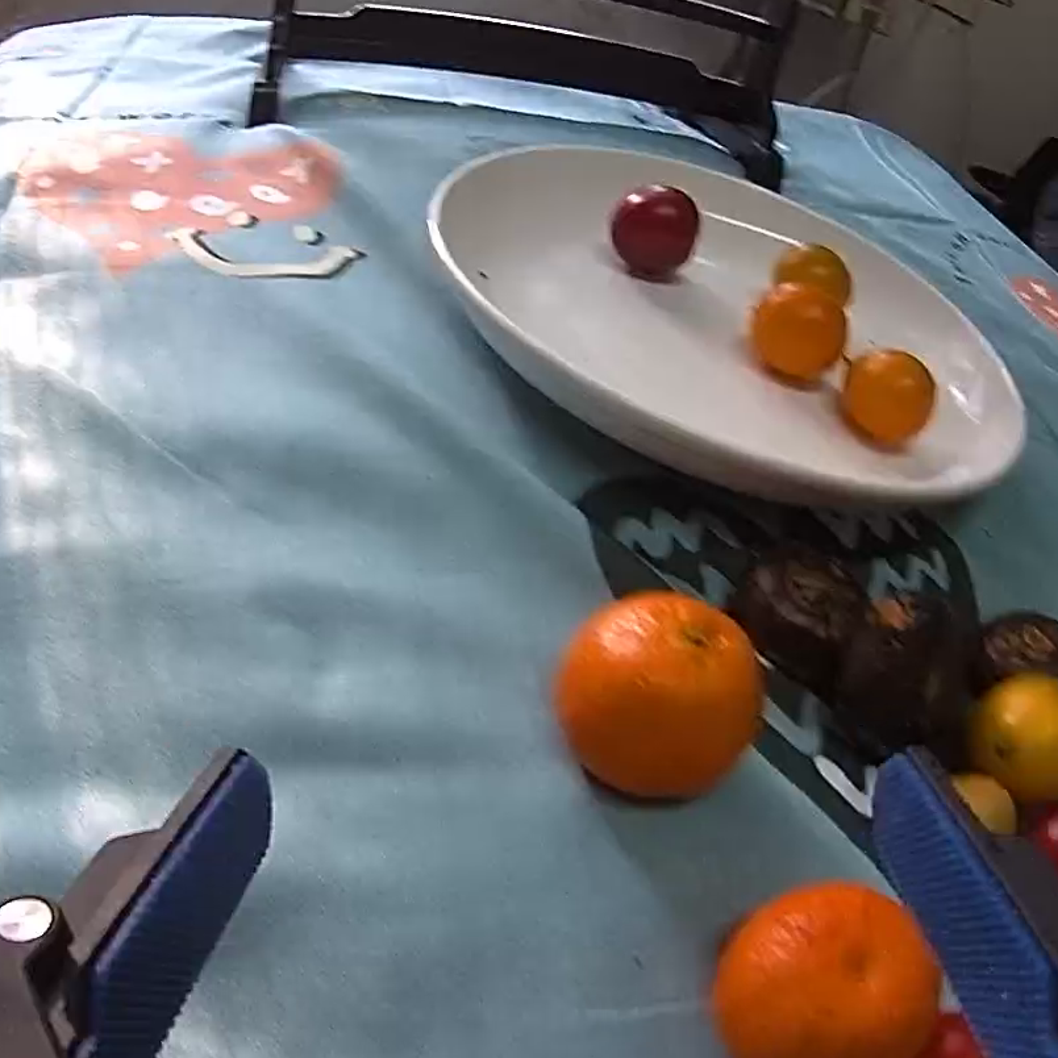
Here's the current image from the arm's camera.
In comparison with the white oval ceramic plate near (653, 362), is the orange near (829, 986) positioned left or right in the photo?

right

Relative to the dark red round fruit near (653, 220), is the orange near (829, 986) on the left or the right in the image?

right

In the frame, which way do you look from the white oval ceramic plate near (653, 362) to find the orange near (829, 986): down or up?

down

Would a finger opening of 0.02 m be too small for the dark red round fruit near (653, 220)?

yes

